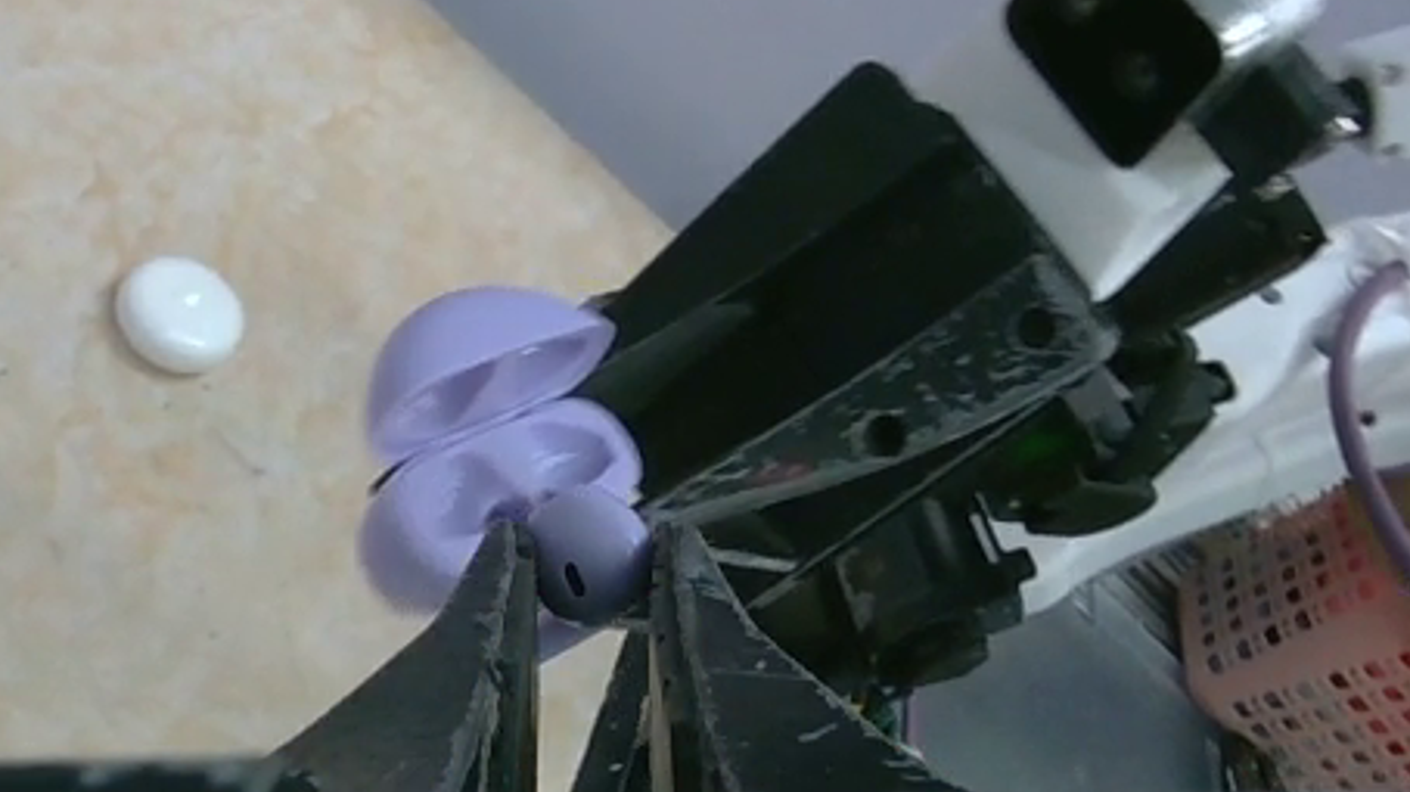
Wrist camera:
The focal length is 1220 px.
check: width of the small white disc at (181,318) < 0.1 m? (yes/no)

Yes

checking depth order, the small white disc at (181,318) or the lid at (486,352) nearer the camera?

The lid

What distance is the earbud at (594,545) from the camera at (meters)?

0.137 m

